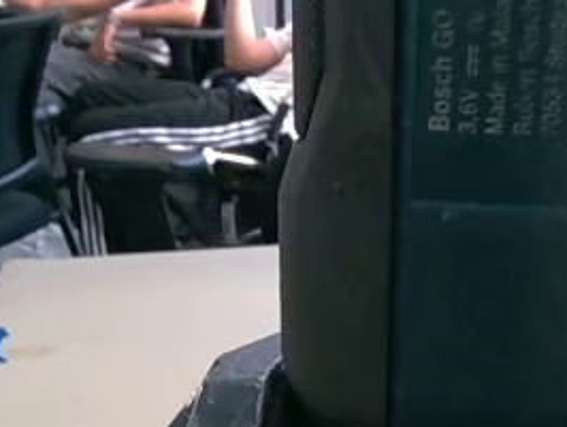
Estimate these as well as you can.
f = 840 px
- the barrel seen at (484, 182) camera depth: 6.1 centimetres
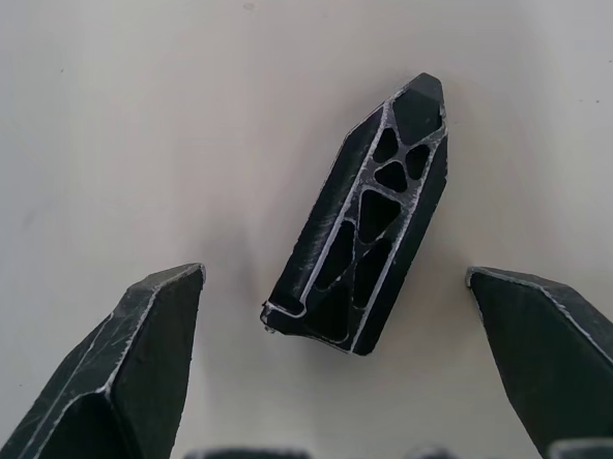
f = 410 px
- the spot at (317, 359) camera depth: 10.5 centimetres
